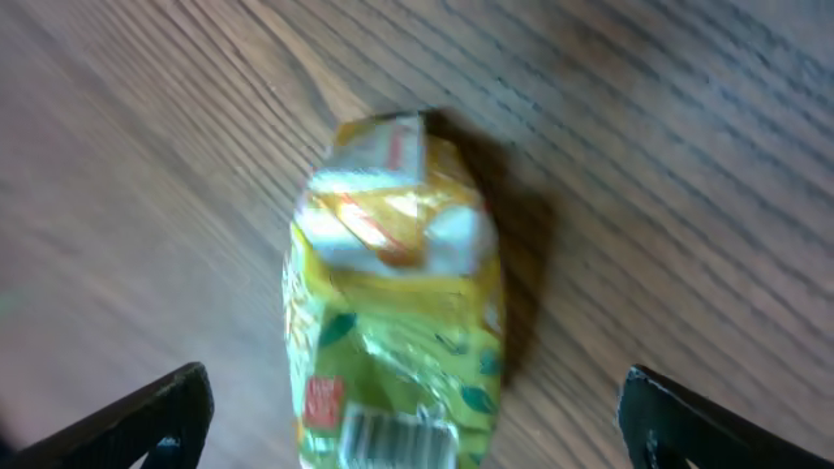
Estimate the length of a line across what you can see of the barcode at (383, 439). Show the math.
Physical span ≈ 3.3 cm
Endpoints: (340, 439), (455, 439)
Apparent span = 455 − 340 = 115 px
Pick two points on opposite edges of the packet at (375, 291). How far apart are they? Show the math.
Physical span ≈ 6.2 cm
Endpoints: (283, 291), (502, 291)
Apparent span = 502 − 283 = 219 px
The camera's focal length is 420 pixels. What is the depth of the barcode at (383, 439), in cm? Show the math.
Depth = focal length × physical span / apparent span = 420 × 3.3 / 115 = 12.1 cm
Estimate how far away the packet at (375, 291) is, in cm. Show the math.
Depth = focal length × physical span / apparent span = 420 × 6.2 / 219 = 11.9 cm
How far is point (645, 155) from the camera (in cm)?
12.3
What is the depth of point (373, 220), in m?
0.107
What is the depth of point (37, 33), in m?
0.175
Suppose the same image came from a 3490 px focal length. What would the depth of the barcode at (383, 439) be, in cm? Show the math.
Depth = focal length × physical span / apparent span = 3490 × 3.3 / 115 = 100.1 cm
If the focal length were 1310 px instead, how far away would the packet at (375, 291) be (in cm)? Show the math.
Depth = focal length × physical span / apparent span = 1310 × 6.2 / 219 = 37.1 cm
